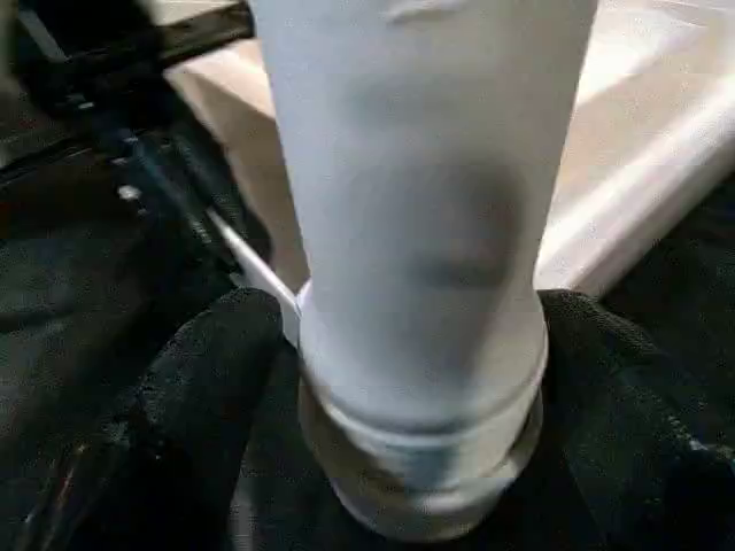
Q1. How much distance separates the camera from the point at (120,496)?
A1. Depth: 5.0 cm.

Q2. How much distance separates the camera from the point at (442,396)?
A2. Depth: 6.7 cm.

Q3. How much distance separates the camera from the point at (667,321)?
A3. Depth: 16.7 cm.

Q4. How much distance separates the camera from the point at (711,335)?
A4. Depth: 16.2 cm.

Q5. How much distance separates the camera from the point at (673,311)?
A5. Depth: 17.0 cm.

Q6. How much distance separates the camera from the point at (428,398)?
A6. Depth: 6.7 cm.

